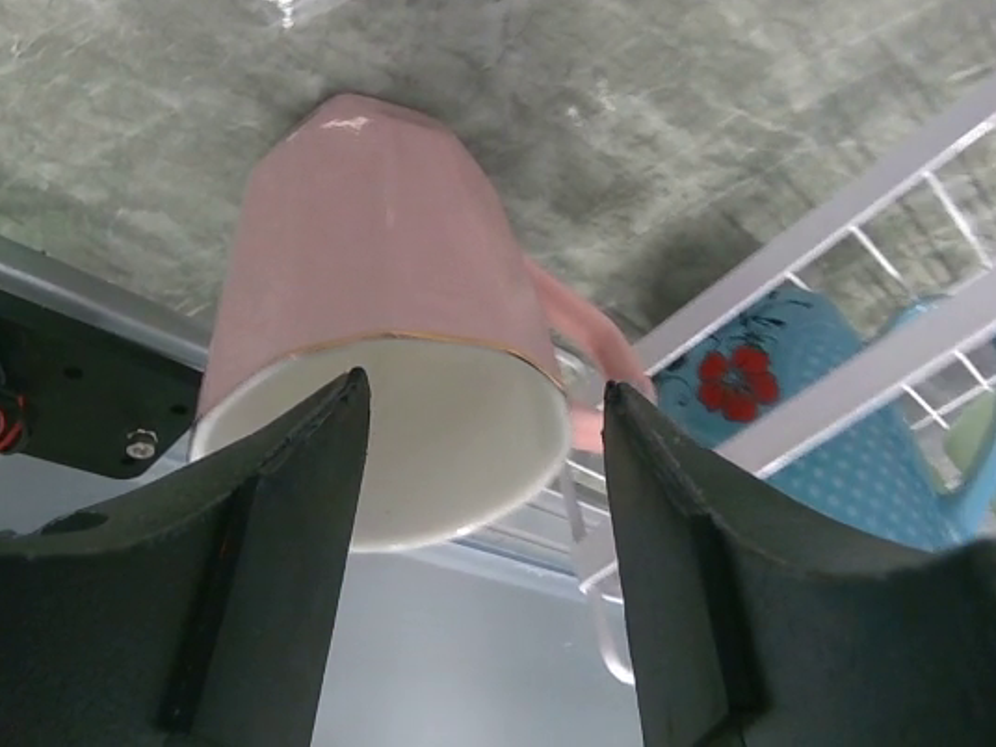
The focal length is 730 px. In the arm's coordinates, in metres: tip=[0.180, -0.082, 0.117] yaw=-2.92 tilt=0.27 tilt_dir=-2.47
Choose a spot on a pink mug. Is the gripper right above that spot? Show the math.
Pink mug: at (378, 259)
Where the gripper would land: (475, 356)
Gap right in the image ≈ -0.017 m
Gap up in the image ≈ 0.017 m
Image right, in the arm's axes = (cos(yaw), sin(yaw)) = (cos(-2.92), sin(-2.92)) = (-0.976, -0.220)
Image up, in the arm's axes = (-sin(yaw), cos(yaw)) = (0.220, -0.976)
Move = gap right × image right + gap up × image up = -0.017 × (-0.976, -0.220) + 0.017 × (0.220, -0.976) = (0.020, -0.013) m
Target = tip + move = (0.180, -0.082) + (0.020, -0.013) = (0.200, -0.095) m
Distance to move = √(0.020² + (-0.013)²) = 0.024 m
Lined up (within 0.02 m)? 0.024 ≥ 0.02, so no
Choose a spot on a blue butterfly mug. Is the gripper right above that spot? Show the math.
Blue butterfly mug: at (870, 476)
Where the gripper would land: (475, 356)
Gap right in the image ≈ 0.110 m
Gap up in the image ≈ -0.062 m
Image right, in the arm's axes = (cos(yaw), sin(yaw)) = (cos(-2.92), sin(-2.92)) = (-0.976, -0.220)
Image up, in the arm's axes = (-sin(yaw), cos(yaw)) = (0.220, -0.976)
Move = gap right × image right + gap up × image up = 0.110 × (-0.976, -0.220) + (-0.062) × (0.220, -0.976) = (-0.121, 0.036) m
Target = tip + move = (0.180, -0.082) + (-0.121, 0.036) = (0.059, -0.046) m
Distance to move = √((-0.121)² + 0.036²) = 0.126 m
Lined up (within 0.02 m)? 0.126 ≥ 0.02, so no
